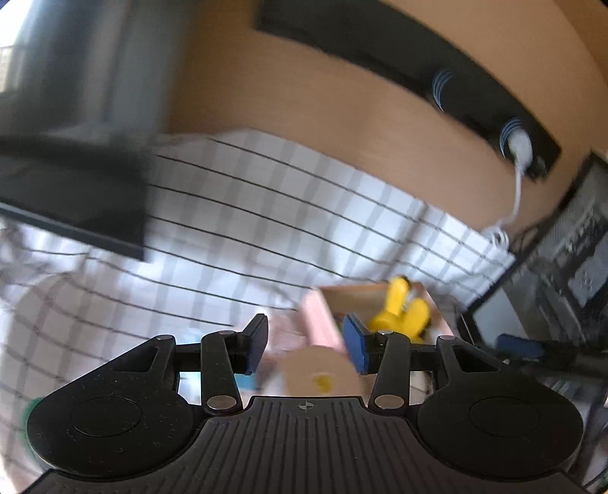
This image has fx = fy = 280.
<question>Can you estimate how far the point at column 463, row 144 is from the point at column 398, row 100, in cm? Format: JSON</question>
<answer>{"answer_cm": 11.7}</answer>
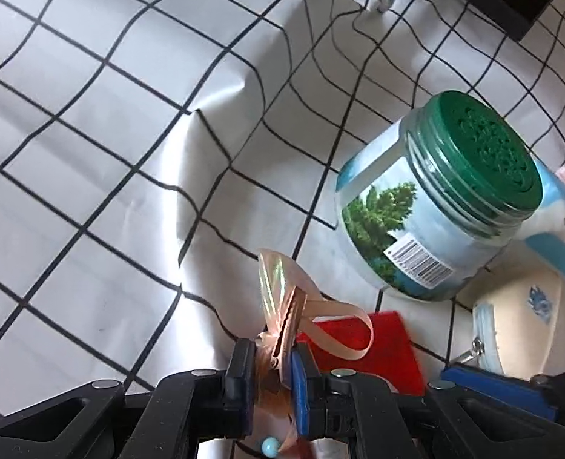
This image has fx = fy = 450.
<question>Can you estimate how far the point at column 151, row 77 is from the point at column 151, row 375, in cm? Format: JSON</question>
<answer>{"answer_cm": 13.8}</answer>
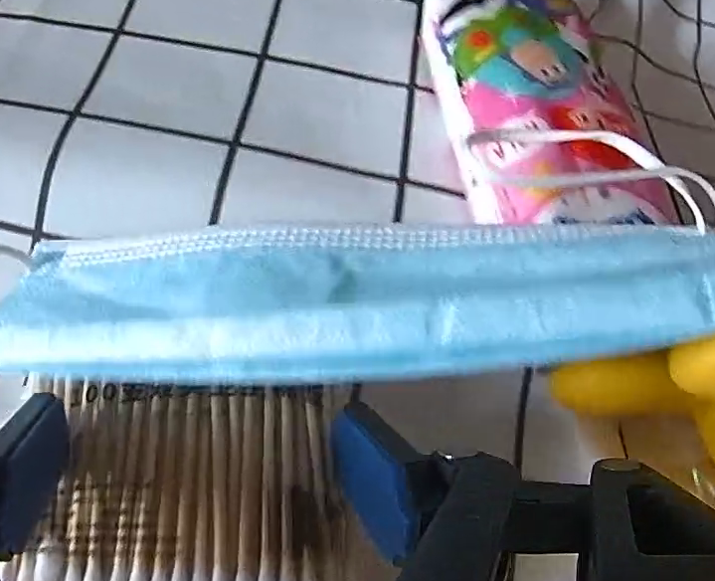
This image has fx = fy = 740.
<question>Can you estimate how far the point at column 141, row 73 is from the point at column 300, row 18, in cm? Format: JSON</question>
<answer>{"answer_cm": 5.6}</answer>
